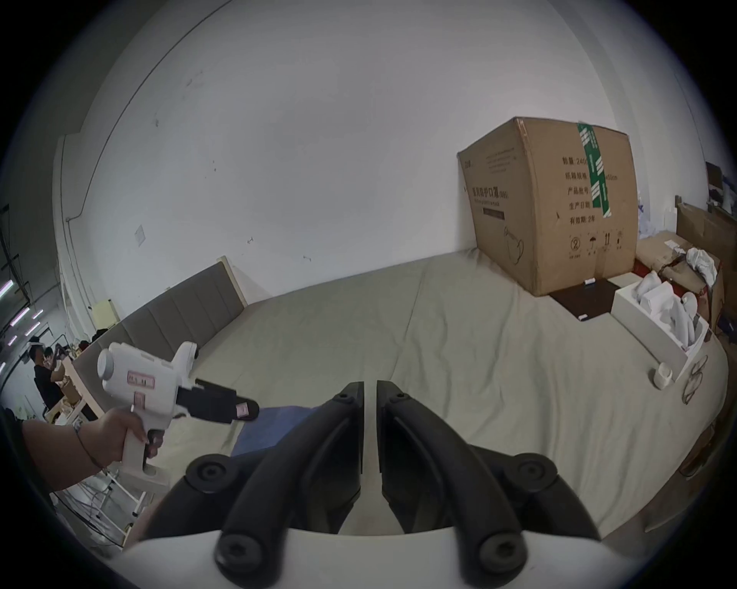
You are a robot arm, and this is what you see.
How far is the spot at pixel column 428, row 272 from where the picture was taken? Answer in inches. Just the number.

36.1

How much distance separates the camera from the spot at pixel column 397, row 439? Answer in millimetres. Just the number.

73

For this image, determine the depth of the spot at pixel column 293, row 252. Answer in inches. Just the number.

47.7

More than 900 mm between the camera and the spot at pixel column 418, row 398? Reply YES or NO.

NO

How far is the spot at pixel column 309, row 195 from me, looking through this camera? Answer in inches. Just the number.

41.7

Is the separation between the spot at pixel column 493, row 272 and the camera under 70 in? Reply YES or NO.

YES

